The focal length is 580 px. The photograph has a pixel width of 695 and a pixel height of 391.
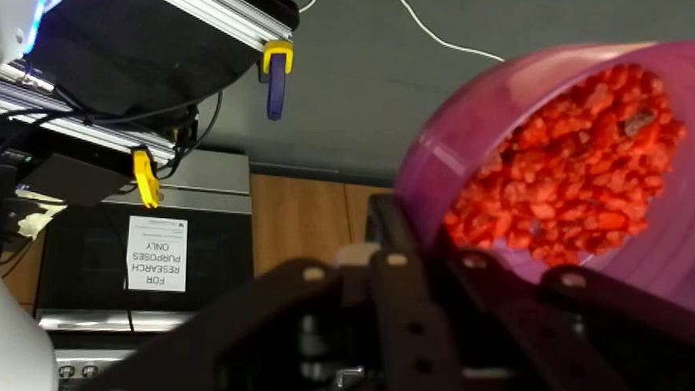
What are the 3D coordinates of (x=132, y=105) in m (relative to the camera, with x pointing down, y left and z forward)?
(-0.107, 0.255, 0.667)

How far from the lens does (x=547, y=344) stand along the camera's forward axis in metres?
0.097

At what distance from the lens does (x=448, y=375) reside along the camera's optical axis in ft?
0.286

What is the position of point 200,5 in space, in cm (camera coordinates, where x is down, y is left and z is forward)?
(-17.9, 13.8, 52.8)

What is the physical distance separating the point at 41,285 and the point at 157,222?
0.480 metres

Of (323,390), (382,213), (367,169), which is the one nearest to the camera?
(323,390)

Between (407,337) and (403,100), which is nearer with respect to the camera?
(407,337)

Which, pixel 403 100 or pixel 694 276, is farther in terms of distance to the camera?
pixel 403 100

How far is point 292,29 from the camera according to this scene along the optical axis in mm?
593

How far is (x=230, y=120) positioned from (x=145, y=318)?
800 mm

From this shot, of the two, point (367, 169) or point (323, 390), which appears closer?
point (323, 390)

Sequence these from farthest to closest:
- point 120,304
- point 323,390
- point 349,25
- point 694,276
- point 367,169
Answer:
point 367,169 → point 120,304 → point 349,25 → point 694,276 → point 323,390

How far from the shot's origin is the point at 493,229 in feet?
0.649

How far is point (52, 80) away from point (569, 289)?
0.564m

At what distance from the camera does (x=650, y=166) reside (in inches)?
8.00

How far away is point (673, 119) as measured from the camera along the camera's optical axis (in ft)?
0.653

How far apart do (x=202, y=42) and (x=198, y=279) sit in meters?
1.752

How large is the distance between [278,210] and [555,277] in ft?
7.942

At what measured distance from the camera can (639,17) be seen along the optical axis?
1949 mm

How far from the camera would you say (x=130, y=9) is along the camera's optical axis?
54.6 centimetres

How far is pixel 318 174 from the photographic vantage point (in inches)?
106.08

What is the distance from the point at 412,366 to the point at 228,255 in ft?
7.590

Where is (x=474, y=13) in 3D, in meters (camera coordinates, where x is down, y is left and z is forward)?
(-0.573, -0.396, 1.836)
